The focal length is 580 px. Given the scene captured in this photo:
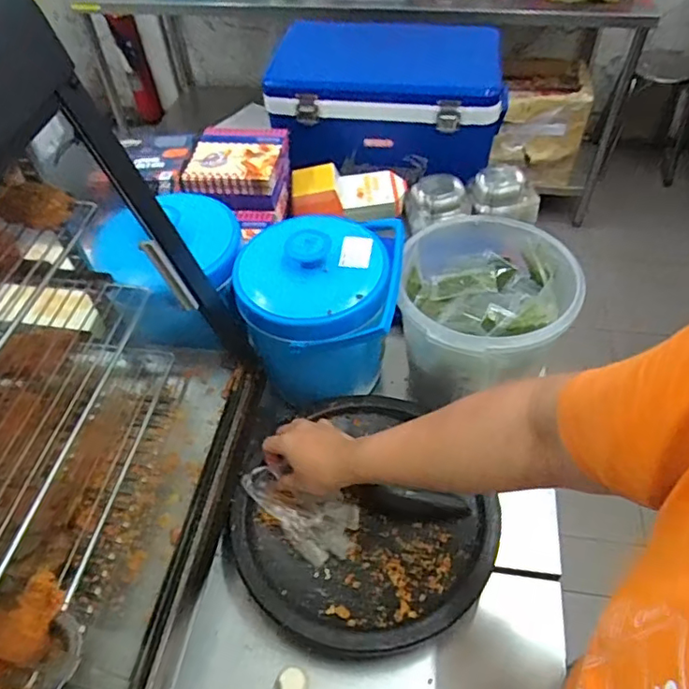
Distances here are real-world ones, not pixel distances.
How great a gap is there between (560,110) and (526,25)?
1.047ft

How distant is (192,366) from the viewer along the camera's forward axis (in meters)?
0.852

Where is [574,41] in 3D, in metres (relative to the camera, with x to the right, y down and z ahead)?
(0.775, -1.022, 1.973)

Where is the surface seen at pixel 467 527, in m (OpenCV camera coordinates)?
(0.162, 0.240, 0.766)

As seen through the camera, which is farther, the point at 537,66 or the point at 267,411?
the point at 537,66

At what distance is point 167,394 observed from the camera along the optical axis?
2.717 feet

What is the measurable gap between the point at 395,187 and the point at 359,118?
0.526ft

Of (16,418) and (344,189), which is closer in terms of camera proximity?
(16,418)

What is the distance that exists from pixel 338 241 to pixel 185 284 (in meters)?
0.217

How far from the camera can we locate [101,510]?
0.717 meters

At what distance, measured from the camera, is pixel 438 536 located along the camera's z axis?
763mm

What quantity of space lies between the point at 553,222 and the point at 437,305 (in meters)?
1.635

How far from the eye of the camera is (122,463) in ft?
2.493

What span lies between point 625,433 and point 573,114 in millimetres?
1958

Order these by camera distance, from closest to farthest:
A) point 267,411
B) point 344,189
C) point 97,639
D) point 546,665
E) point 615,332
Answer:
point 97,639
point 546,665
point 267,411
point 344,189
point 615,332

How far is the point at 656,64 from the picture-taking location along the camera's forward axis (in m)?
2.218

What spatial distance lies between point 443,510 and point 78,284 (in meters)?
0.561

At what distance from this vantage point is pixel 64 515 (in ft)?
2.166

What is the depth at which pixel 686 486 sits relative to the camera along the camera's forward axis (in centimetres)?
32.4

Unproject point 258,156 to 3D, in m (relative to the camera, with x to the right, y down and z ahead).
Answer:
(-0.167, -0.365, 1.140)

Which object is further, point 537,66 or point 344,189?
point 537,66

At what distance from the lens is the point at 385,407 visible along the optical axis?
87.5 cm

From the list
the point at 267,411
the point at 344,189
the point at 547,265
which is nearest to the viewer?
the point at 547,265
